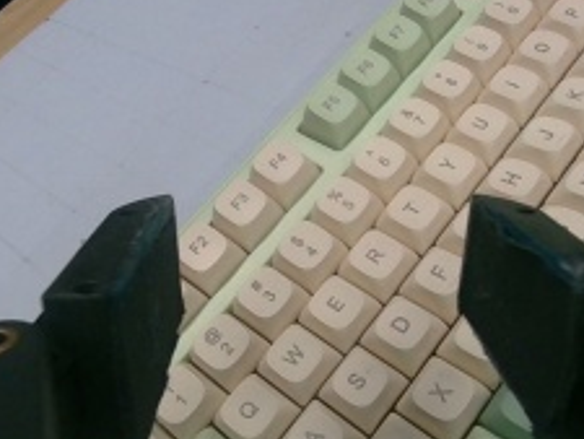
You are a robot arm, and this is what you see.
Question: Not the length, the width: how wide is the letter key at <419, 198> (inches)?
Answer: 0.6 in

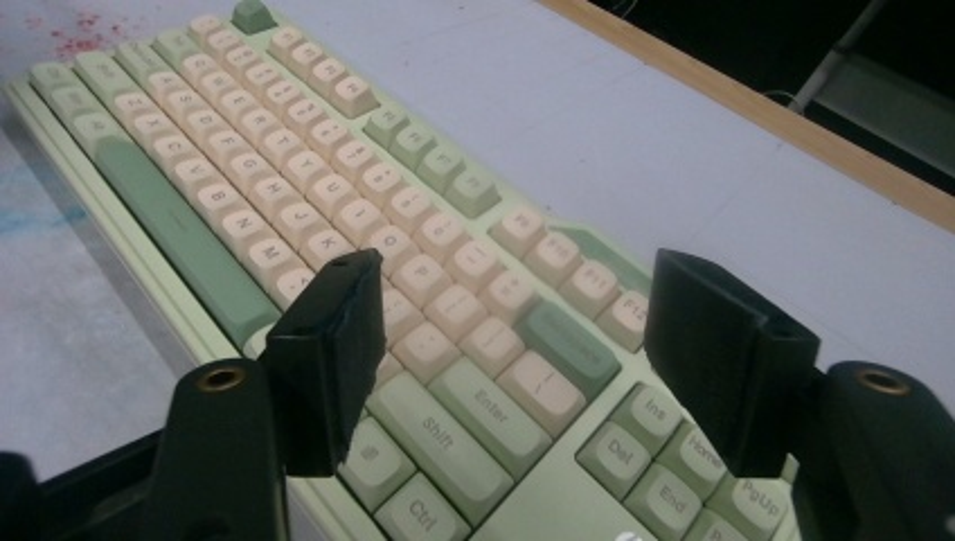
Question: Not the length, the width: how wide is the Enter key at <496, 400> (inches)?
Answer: 0.6 in

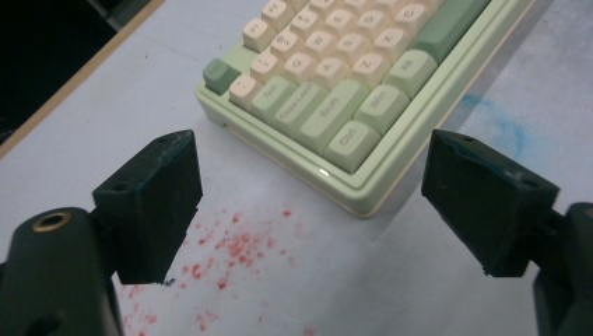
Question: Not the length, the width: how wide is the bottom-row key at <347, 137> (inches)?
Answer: 0.9 in

